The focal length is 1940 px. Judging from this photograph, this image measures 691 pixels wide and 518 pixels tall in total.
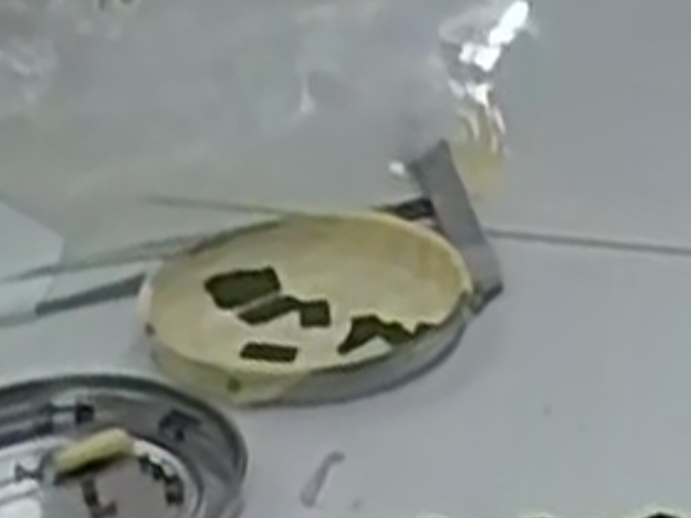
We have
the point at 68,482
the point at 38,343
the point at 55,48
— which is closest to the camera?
the point at 68,482

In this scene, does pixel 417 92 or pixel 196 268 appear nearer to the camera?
pixel 196 268

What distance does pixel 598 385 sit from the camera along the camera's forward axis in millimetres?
502

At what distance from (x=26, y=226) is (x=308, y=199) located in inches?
3.15

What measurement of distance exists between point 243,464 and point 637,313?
0.123 metres

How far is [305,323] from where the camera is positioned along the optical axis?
485 millimetres

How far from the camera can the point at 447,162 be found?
55.3 cm

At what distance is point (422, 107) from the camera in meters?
0.569

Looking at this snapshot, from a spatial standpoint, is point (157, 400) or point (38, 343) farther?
point (38, 343)

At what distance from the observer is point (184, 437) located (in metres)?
0.436

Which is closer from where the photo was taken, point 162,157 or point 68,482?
point 68,482

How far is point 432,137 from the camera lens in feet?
1.844

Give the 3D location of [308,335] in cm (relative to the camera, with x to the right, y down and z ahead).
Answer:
(-0.9, 1.9, 47.6)

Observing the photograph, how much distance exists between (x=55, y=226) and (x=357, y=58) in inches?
4.22

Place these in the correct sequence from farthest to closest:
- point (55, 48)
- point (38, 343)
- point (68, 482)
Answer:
point (55, 48) > point (38, 343) > point (68, 482)

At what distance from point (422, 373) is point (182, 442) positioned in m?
0.063

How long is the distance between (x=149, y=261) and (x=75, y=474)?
0.288ft

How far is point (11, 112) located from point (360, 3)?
120 mm

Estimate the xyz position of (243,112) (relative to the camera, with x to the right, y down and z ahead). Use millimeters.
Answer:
(-30, -43, 566)

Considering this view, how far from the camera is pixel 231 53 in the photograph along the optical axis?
0.574 m

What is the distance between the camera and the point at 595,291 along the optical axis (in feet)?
1.633

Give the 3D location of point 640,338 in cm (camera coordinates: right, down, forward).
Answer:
(7.6, 2.0, 49.6)

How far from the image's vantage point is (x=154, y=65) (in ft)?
1.833
